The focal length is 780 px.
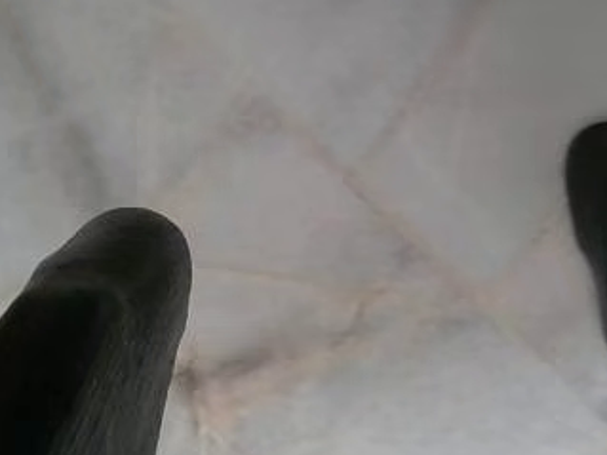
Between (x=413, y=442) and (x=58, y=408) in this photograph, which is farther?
(x=413, y=442)

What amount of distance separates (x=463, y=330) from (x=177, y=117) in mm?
281

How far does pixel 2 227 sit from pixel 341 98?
0.299 meters

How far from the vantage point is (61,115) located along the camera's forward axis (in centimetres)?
63.7

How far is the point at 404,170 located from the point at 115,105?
23.6cm

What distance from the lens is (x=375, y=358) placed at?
61.1cm

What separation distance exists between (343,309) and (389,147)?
13.3 cm

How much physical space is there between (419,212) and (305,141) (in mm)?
105

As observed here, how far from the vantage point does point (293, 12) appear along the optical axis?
1.949ft

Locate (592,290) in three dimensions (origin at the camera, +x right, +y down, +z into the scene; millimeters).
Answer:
(224, 49, 576)

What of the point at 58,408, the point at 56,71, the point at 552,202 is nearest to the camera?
the point at 58,408

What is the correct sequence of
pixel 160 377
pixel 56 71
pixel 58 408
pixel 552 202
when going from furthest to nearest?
pixel 56 71 → pixel 552 202 → pixel 160 377 → pixel 58 408

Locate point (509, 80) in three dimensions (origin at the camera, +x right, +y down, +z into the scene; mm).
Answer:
(157, -112, 571)

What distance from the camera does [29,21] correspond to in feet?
2.075

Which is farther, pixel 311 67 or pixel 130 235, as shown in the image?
pixel 311 67

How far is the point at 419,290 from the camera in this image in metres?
0.600

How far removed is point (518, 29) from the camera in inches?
22.28

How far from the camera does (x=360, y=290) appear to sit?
608 mm

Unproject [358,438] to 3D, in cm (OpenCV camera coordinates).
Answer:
(4.5, 17.0, 62.1)

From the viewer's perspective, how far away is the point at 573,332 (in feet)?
1.906

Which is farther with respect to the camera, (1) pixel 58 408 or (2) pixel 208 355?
(2) pixel 208 355

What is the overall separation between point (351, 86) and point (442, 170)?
0.315ft

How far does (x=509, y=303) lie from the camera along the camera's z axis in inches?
23.16
